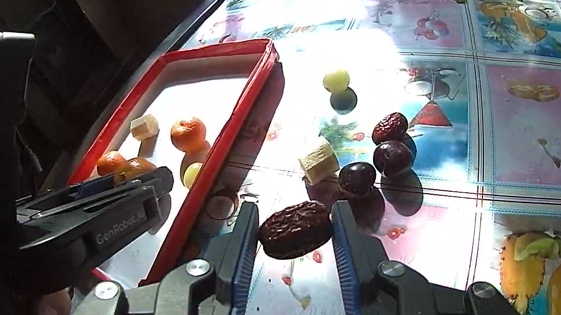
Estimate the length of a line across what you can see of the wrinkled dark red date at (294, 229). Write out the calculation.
Actual span ≈ 1.9 cm
Endpoints: (285, 208), (306, 253)
Span in pixels = √((306 - 285)² + (253 - 208)²) = 50 px
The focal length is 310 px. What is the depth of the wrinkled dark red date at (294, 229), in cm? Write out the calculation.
Distance from the camera = focal length × actual span / span in pixels = 310 × 1.9 / 50 = 11.8 cm
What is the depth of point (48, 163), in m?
1.355
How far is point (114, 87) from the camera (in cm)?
141.5
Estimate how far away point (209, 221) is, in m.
0.234
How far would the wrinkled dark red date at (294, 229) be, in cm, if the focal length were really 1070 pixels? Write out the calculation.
Distance from the camera = focal length × actual span / span in pixels = 1070 × 1.9 / 50 = 40.7 cm
